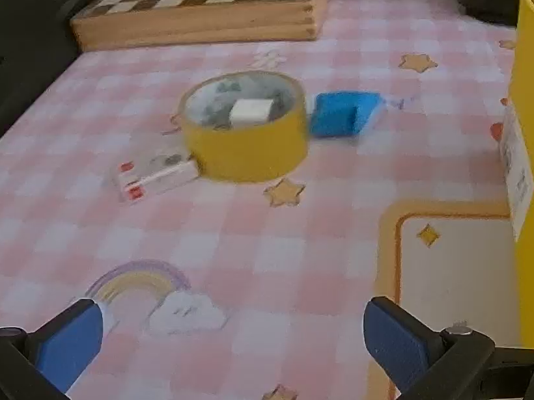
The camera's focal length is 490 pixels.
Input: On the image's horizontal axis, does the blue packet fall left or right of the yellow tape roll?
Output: Right.
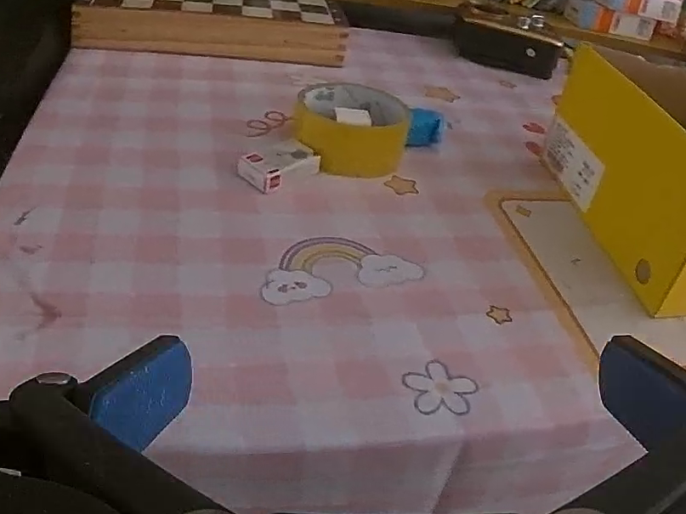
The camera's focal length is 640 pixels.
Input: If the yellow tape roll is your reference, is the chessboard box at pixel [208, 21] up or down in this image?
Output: Up.
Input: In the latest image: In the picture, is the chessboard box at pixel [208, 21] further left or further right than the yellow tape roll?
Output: Left.
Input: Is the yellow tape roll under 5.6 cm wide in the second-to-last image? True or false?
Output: False.
